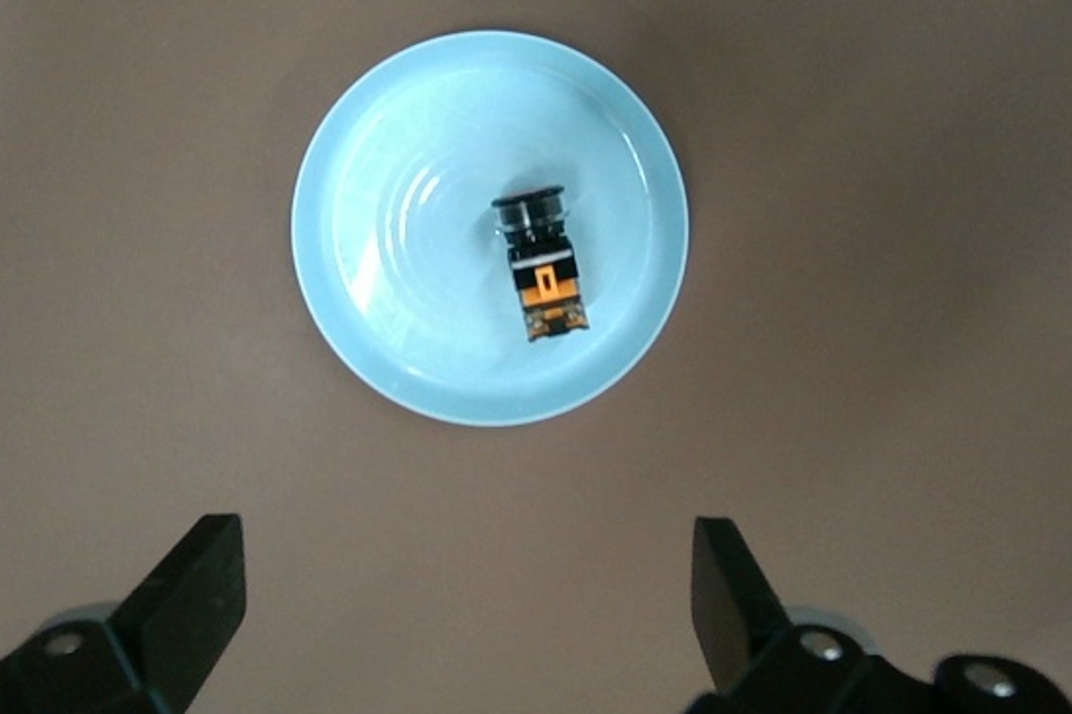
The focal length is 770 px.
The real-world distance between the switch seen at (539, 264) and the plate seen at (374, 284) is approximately eighty-four millimetres.
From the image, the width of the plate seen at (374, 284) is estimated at one hundred eighty-seven millimetres.
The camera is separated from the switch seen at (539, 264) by three hundred forty millimetres.
